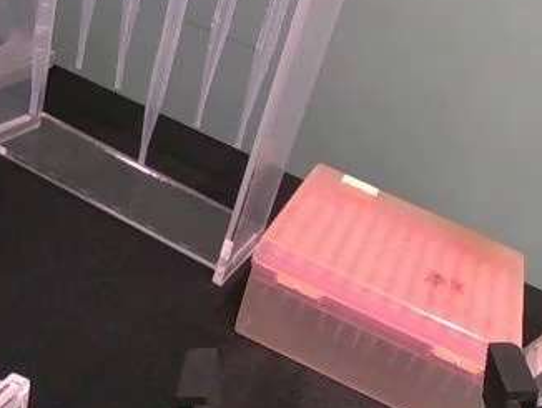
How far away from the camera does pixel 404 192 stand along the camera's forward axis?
2.377 feet

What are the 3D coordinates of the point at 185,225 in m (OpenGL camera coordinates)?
(-0.045, -0.011, -0.355)

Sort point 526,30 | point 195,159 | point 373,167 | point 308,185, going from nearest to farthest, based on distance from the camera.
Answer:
point 308,185 → point 195,159 → point 526,30 → point 373,167

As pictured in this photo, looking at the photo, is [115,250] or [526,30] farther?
[526,30]

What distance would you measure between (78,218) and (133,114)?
0.11m

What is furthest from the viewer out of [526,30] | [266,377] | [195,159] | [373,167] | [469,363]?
[373,167]

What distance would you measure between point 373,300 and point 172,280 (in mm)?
104

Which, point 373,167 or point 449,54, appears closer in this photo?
point 449,54

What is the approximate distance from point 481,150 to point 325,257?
44.0cm

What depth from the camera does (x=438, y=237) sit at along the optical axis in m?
0.31

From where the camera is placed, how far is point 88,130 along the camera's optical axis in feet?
1.32

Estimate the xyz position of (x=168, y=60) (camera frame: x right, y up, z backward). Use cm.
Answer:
(-5.1, 7.2, -33.0)

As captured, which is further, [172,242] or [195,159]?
[195,159]

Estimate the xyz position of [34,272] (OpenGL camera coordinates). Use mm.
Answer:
(-108, -31, -306)

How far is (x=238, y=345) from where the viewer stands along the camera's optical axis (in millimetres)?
299

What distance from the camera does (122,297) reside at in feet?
1.01

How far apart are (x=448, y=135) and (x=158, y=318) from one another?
457 millimetres

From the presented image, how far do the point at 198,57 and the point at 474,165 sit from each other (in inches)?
13.09

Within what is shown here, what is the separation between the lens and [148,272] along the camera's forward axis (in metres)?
0.32

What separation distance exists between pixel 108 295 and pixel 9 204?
0.08m

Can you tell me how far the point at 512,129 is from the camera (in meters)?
0.65

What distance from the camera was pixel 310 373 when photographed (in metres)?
0.30

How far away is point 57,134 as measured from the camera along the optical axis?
389 mm
